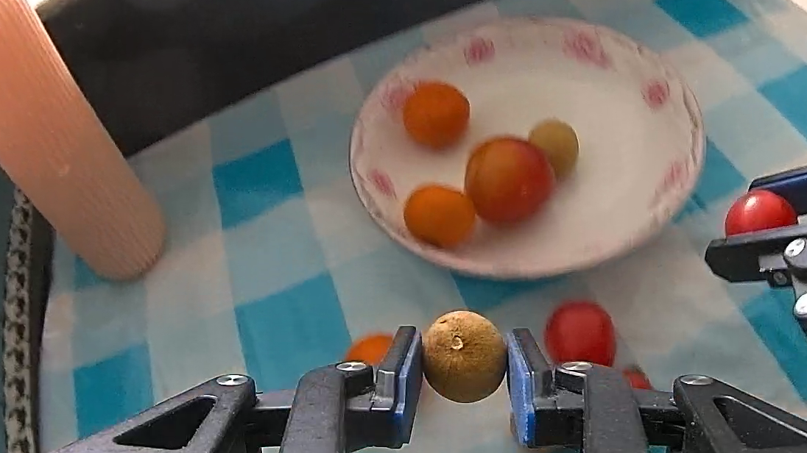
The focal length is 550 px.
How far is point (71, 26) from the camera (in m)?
0.263
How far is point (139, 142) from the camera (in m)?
0.355
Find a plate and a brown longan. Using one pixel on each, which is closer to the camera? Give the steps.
Plate: at (679, 131), depth ~ 27.2 cm
Brown longan: at (464, 368), depth ~ 14.3 cm
Depths: 14.3 < 27.2
Closer to the camera: brown longan
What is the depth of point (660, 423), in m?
0.093
